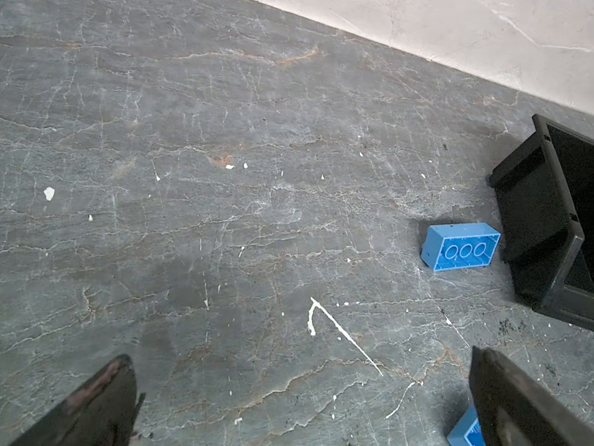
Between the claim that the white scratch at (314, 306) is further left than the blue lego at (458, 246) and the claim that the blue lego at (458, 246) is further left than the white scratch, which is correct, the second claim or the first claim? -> The first claim.
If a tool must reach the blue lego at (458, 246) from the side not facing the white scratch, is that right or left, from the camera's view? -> Right.
